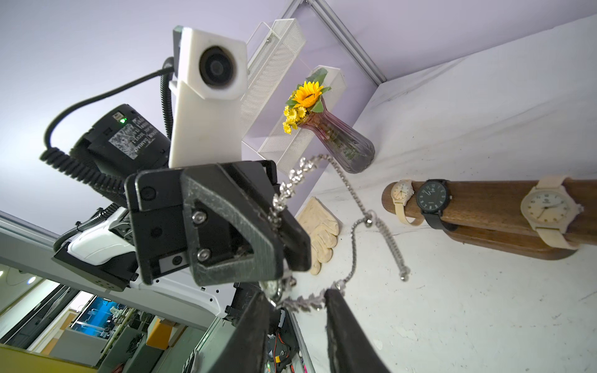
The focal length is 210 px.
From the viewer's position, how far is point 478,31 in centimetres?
46.3

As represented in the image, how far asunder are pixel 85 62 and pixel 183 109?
675 mm

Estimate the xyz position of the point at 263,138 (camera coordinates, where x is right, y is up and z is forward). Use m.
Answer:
(-0.106, 0.139, 0.712)

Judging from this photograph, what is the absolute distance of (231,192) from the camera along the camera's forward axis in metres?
0.107

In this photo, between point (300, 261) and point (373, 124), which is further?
point (373, 124)

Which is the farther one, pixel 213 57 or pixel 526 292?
pixel 526 292

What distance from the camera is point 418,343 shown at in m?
0.283

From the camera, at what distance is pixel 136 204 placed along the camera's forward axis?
12.0cm

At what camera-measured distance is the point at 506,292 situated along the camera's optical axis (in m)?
0.242

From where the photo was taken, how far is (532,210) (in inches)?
7.60

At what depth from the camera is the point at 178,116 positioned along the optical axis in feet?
0.416

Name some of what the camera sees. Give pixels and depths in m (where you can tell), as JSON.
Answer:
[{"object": "silver watch", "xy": [302, 304]}, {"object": "stand", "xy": [484, 203], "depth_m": 0.231}, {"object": "bench", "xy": [484, 307], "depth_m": 0.250}]

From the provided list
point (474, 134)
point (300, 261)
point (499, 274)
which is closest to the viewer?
point (300, 261)

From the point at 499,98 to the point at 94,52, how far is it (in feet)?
3.003

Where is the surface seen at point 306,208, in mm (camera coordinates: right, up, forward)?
(39, -83, 711)

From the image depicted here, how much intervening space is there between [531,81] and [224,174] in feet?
1.659

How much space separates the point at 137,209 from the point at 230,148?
0.066m

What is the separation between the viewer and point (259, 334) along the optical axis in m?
0.073
